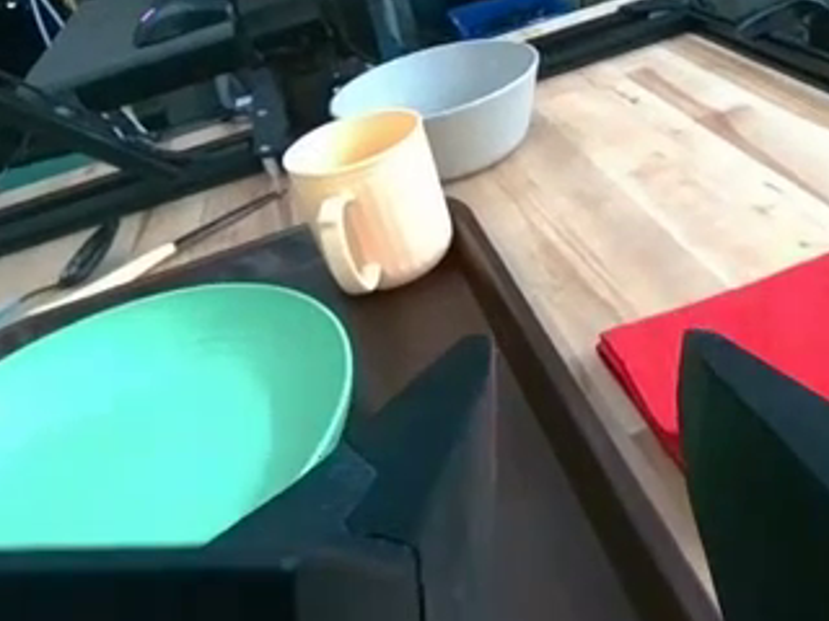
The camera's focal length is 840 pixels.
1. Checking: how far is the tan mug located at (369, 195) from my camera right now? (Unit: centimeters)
Depth: 47.5 centimeters.
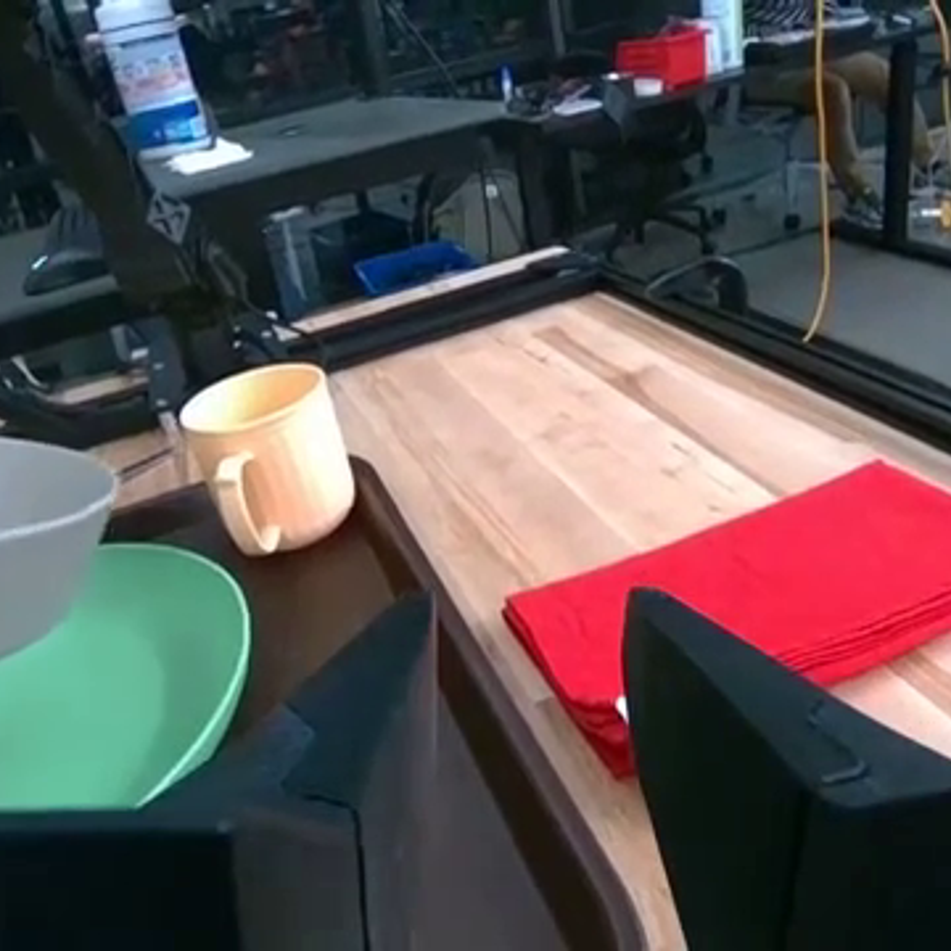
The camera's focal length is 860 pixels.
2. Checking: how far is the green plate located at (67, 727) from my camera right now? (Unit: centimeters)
Depth: 40.7 centimeters.
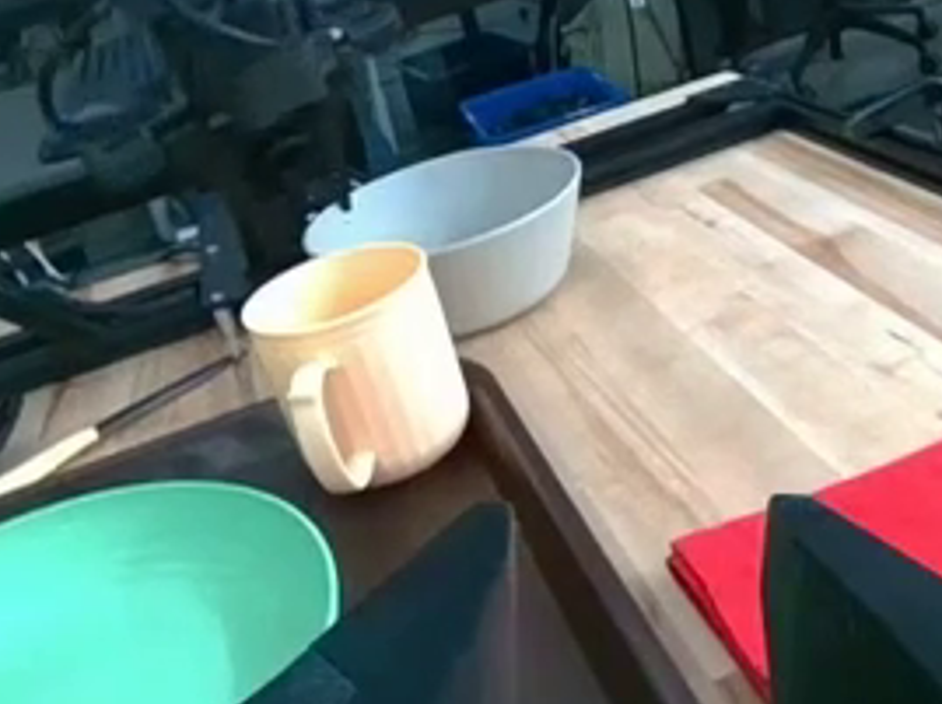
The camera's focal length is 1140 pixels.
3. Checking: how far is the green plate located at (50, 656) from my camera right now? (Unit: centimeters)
Depth: 46.3 centimeters.
